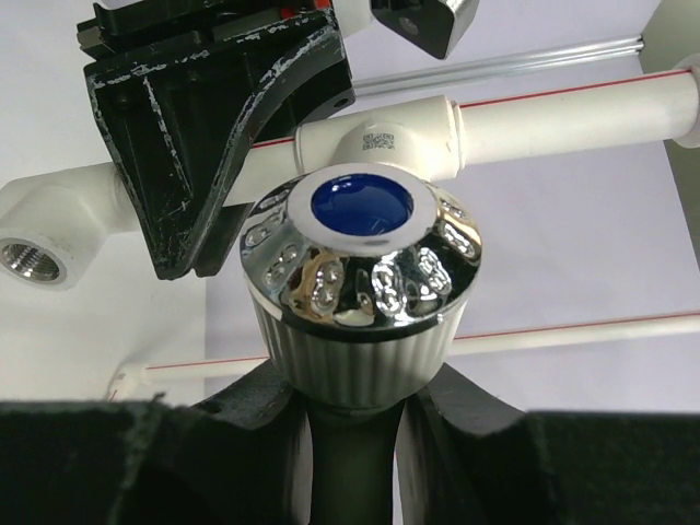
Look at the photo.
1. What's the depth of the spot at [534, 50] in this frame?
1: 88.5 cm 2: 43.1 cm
1
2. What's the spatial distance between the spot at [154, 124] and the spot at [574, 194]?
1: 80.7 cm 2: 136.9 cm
1
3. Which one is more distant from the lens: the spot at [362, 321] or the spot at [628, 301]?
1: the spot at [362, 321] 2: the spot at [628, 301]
2
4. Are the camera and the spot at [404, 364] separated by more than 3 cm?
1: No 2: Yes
2
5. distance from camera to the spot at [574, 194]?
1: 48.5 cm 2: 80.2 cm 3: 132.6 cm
2
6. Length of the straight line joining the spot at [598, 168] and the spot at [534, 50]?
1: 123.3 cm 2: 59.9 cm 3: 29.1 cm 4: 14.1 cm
3
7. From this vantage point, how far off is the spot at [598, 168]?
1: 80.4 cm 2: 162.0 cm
1
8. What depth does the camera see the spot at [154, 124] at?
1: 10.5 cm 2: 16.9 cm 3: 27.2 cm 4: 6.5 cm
2
